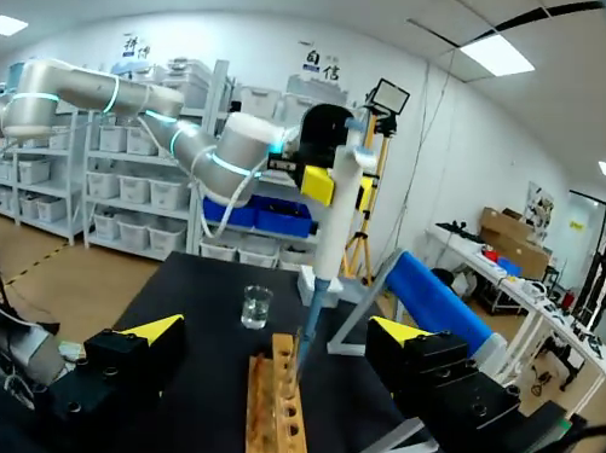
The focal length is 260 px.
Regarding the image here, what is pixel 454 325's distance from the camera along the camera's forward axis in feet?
0.86

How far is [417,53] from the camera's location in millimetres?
2116

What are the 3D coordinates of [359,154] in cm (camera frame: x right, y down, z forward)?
(4.3, -5.4, 18.3)

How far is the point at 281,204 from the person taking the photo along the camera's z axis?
2.38 m

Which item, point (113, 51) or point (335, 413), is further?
point (113, 51)

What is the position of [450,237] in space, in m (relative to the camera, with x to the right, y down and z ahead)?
(1.379, 0.095, 2.093)

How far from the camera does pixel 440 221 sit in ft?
9.07

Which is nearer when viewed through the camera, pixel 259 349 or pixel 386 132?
pixel 259 349

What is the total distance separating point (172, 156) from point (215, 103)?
1389 mm

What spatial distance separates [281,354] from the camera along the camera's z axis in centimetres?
38.3

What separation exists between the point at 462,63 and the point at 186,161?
9.670 feet

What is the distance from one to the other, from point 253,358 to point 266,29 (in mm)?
2694

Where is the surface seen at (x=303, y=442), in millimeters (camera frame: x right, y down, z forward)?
(8, 259, 225)

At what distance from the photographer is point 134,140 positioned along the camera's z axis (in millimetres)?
1689

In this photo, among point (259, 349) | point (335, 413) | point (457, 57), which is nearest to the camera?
point (335, 413)

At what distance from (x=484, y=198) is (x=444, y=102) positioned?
1.36 meters

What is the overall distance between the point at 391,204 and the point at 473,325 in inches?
98.75

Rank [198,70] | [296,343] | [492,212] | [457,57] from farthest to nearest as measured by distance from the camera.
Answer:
[492,212] > [457,57] > [198,70] > [296,343]

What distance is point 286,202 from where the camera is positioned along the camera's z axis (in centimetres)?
240.9

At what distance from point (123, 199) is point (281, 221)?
1.39 metres

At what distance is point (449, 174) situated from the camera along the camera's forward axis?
261.6 cm

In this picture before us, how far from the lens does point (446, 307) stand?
11.51 inches
